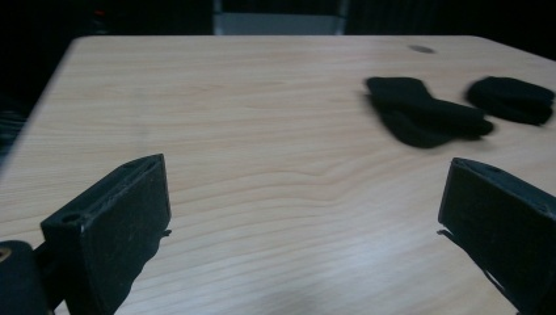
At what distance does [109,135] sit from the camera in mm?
225

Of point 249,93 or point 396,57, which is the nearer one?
point 249,93

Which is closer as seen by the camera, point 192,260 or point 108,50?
point 192,260

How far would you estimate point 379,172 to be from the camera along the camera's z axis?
218 millimetres

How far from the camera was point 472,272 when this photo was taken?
15.5cm

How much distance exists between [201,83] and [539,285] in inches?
12.29

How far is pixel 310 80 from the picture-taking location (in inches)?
13.86

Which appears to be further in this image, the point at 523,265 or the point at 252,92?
the point at 252,92

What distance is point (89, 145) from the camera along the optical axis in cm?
21.2

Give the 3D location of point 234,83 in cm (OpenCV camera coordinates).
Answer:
(-5.0, -8.5, 32.4)

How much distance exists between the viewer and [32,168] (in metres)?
0.188

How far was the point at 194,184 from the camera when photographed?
190 mm

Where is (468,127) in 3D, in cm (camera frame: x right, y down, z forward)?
(17.6, -2.8, 26.0)

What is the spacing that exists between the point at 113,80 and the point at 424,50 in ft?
1.684

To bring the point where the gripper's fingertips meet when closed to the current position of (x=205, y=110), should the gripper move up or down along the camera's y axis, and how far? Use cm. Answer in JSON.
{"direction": "up", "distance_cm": 5.2}

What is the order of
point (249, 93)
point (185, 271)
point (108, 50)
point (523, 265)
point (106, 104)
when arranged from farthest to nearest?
point (108, 50) → point (249, 93) → point (106, 104) → point (185, 271) → point (523, 265)

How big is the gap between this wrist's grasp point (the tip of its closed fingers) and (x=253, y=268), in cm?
6.2

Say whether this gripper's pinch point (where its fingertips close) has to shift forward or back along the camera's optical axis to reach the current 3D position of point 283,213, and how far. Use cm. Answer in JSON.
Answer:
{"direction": "forward", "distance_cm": 6.3}

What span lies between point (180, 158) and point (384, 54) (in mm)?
408

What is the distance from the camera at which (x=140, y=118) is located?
0.248 meters

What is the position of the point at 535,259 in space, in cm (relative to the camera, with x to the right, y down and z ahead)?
(5.6, 2.2, 6.2)

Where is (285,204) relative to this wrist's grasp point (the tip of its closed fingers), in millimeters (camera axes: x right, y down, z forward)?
(-5, 22, 69)

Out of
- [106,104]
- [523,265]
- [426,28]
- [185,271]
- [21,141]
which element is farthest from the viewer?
[426,28]

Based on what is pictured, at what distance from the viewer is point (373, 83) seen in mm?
311

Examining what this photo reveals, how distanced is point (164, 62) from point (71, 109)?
0.140 m

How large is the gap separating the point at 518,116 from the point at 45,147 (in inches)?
17.51

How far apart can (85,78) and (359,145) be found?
0.958 feet
